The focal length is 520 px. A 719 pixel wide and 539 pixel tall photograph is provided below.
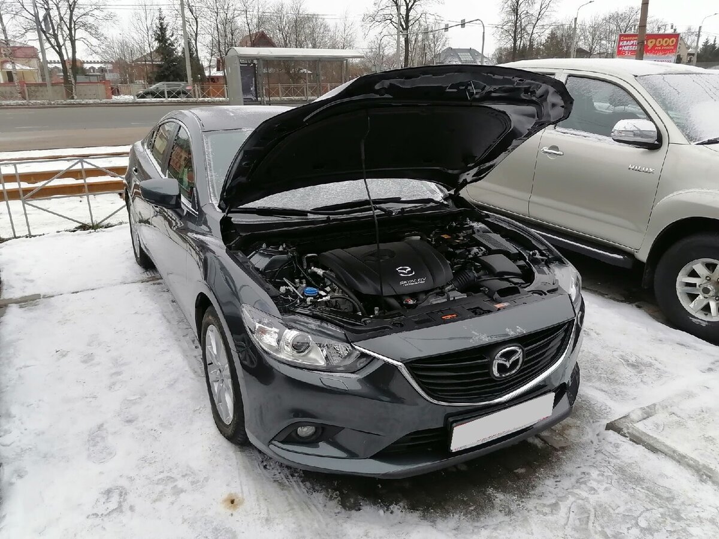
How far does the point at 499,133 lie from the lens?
2.96m

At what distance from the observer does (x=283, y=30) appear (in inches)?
2053

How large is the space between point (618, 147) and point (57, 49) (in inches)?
1854

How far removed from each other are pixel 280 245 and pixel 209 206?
463mm

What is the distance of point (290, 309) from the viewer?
83.7 inches

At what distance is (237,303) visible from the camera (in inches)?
88.1

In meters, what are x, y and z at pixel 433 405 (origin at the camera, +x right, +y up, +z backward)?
(0.28, -0.52, -1.98)

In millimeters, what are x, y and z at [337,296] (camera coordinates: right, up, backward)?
(-102, -128, -2422)

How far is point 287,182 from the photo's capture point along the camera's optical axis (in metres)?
2.82

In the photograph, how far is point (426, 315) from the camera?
2.17 metres

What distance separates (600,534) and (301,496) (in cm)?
125

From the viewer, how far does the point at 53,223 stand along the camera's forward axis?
22.8 ft

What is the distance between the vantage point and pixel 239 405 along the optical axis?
7.63 ft

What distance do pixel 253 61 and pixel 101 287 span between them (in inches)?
700

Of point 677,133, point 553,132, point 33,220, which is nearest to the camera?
point 677,133

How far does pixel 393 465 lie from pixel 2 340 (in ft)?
10.5

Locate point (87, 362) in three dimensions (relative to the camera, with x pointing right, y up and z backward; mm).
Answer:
(-1791, -610, -3408)

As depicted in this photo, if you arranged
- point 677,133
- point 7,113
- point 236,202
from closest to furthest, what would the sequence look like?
1. point 236,202
2. point 677,133
3. point 7,113

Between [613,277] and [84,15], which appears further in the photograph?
[84,15]

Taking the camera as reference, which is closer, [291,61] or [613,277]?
[613,277]

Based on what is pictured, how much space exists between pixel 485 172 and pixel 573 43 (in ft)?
138

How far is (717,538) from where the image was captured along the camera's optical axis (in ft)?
6.79
